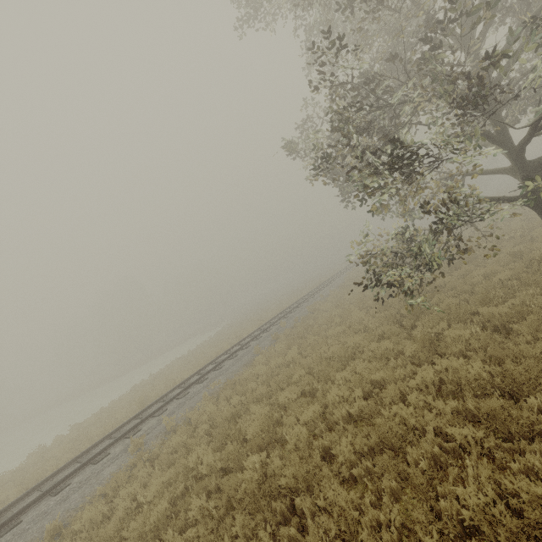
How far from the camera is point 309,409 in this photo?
6602mm

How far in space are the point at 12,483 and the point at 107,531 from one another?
1284 cm

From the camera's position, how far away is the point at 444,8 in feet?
20.2

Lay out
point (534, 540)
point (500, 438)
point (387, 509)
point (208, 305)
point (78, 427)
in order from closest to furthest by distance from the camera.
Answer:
point (534, 540), point (387, 509), point (500, 438), point (78, 427), point (208, 305)

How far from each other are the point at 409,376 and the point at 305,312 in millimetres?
13318

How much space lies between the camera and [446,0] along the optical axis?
19.9 ft

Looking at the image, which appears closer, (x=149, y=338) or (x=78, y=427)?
(x=78, y=427)

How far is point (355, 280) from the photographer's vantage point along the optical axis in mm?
23141

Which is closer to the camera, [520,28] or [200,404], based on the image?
[520,28]

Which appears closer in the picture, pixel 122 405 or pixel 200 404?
pixel 200 404

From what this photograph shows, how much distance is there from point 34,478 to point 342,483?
14091 millimetres

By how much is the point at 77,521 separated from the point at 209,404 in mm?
4265

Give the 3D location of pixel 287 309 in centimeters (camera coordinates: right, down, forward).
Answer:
(147, 342, 2405)

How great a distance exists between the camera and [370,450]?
16.2 feet

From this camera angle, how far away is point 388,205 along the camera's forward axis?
645cm

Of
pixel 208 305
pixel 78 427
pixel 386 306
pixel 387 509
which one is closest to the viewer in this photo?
pixel 387 509

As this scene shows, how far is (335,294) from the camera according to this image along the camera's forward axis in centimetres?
2098

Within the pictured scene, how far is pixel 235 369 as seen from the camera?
44.6 ft

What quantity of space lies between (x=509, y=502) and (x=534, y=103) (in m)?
13.4

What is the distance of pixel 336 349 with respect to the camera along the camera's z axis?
32.7ft
